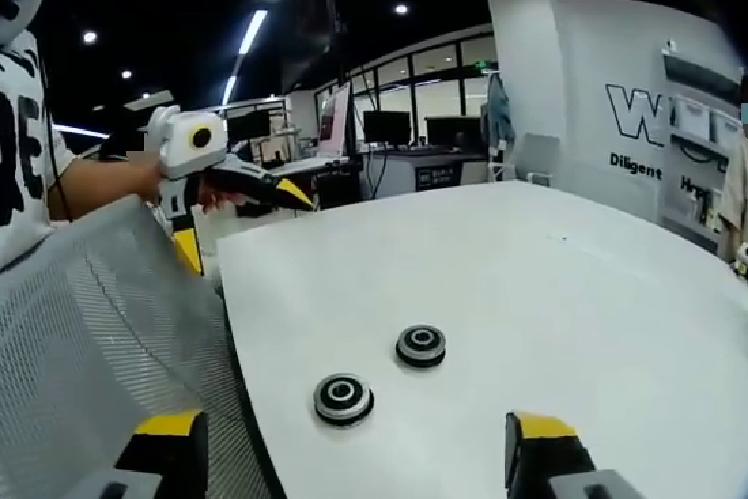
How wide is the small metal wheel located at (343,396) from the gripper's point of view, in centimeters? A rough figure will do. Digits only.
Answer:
4
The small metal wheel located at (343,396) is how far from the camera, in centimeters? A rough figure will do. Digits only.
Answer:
20
